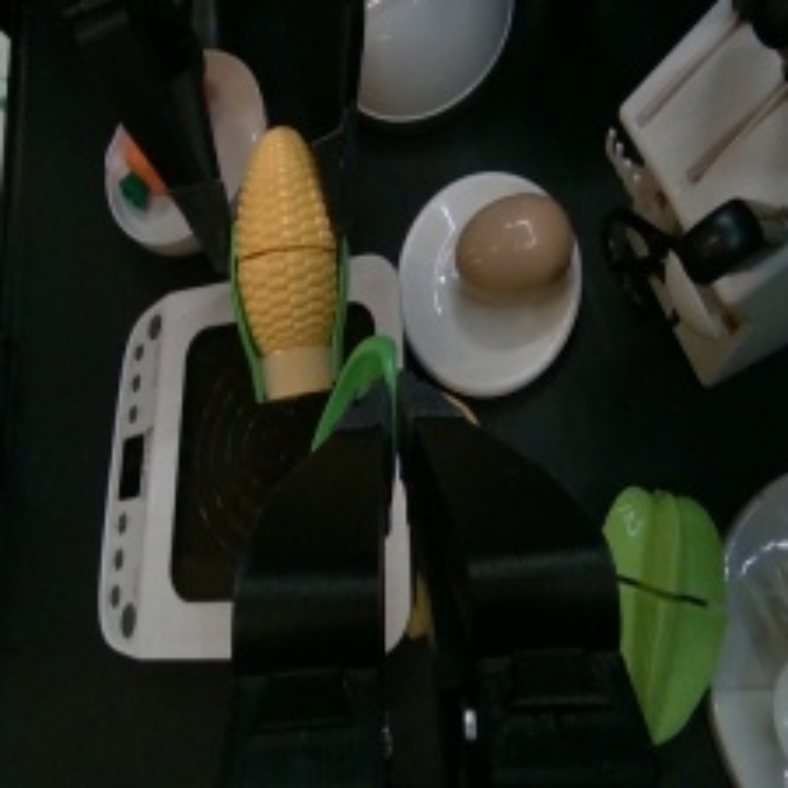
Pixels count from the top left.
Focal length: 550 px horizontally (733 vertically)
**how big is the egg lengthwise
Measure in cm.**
5.7

